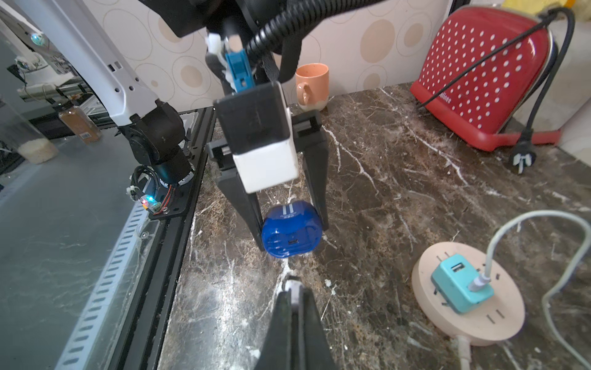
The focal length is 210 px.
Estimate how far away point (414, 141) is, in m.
0.45
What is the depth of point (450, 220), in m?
0.32
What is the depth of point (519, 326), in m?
0.21
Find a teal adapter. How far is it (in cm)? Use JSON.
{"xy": [454, 274], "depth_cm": 20.1}
